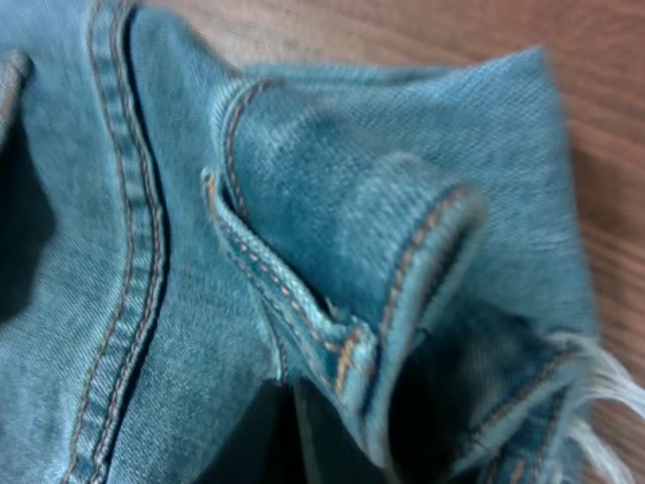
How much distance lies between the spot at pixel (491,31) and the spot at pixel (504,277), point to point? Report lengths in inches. about 2.5 inches
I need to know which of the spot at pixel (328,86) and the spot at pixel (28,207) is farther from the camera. the spot at pixel (28,207)
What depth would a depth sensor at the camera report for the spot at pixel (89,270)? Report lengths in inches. about 5.4 inches
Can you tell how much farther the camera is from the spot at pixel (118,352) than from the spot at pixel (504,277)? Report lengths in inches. about 0.9 inches
